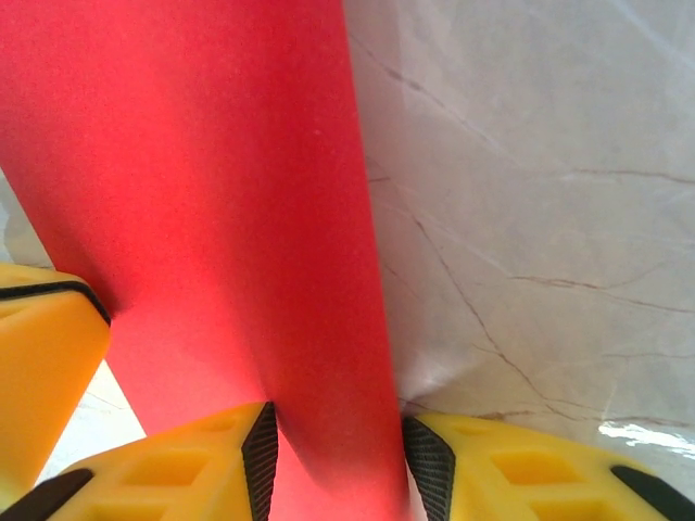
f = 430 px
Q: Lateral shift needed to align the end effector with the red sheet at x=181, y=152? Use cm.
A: 2.9 cm left or so.
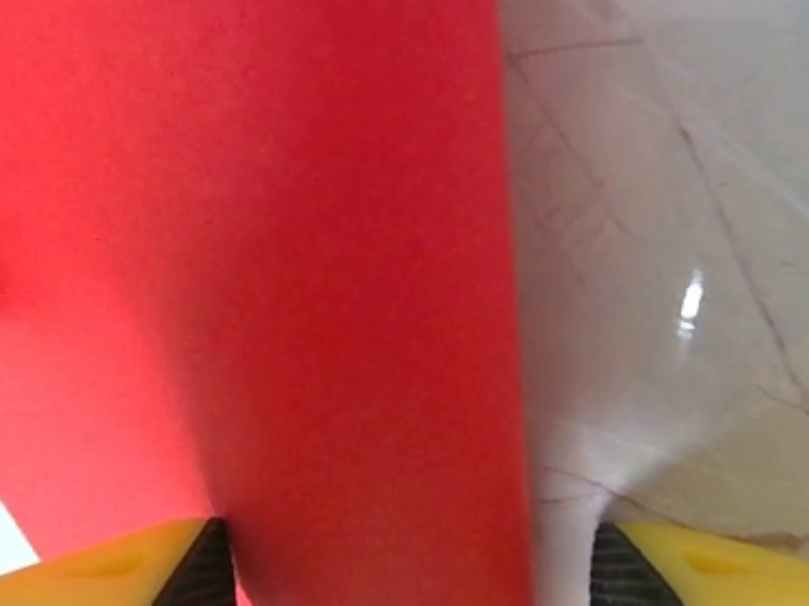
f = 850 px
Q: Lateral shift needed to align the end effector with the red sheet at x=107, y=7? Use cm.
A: 2.9 cm left or so.
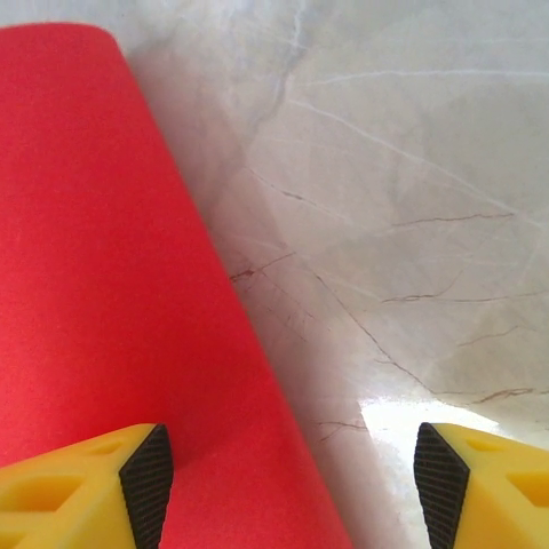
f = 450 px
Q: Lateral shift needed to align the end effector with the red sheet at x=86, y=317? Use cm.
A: 4.3 cm left or so.
